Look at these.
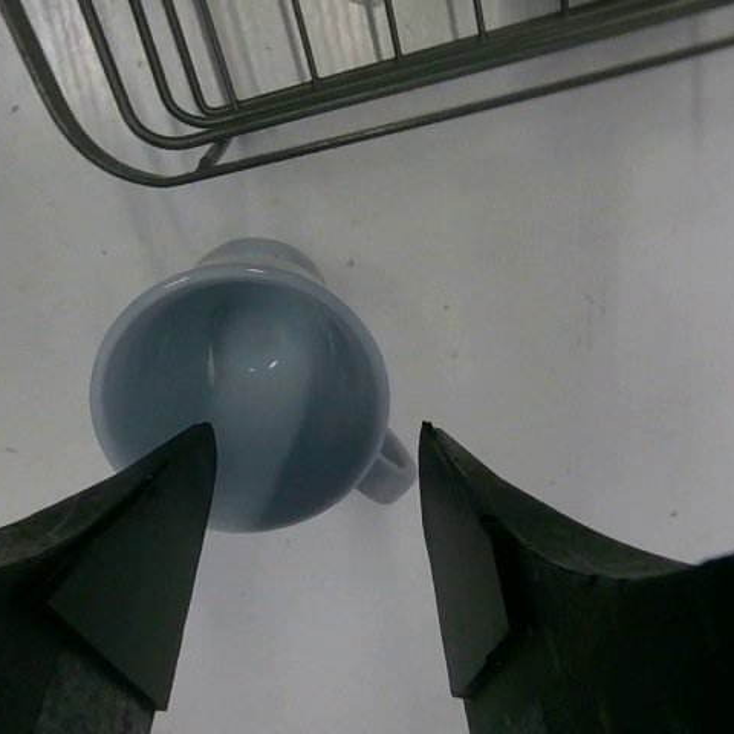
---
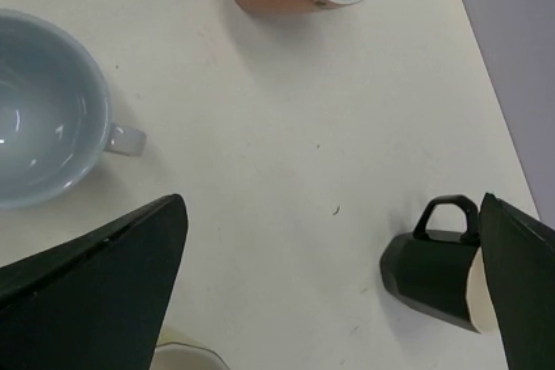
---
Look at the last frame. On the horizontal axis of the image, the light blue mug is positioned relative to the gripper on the left.
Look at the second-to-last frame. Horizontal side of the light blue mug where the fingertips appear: right
